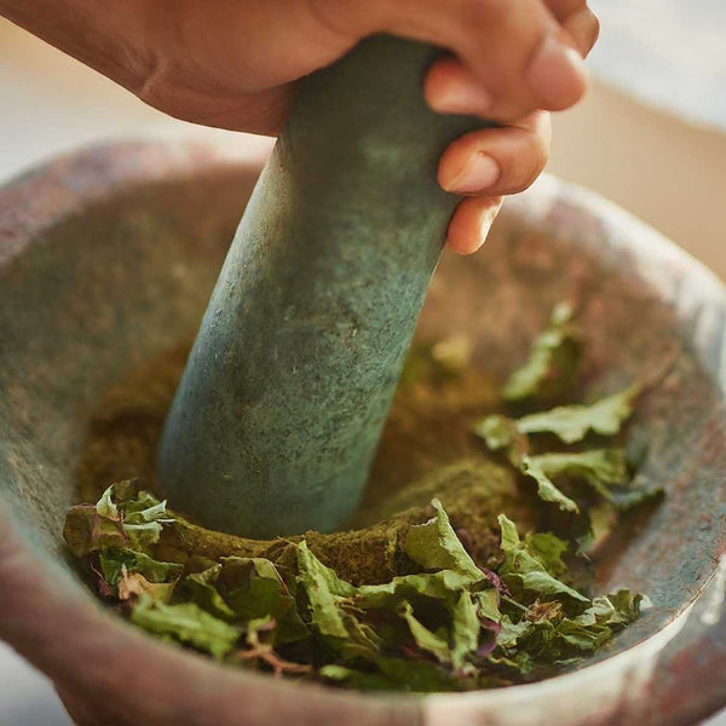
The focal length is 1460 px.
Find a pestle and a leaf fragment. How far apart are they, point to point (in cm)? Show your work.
Pestle: at (315, 304), depth ≈ 30.1 cm
Leaf fragment: at (583, 418), depth ≈ 36.4 cm
Difference across the image ≈ 7.0 cm
Depth difference = 36.4 - 30.1 = 6.3 cm
Distance = √(difference across the image² + depth difference²) = √(7.0² + 6.3²) = 9.4 cm
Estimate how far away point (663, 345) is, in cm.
36.7
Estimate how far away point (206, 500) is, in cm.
33.2
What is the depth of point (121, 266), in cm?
37.4
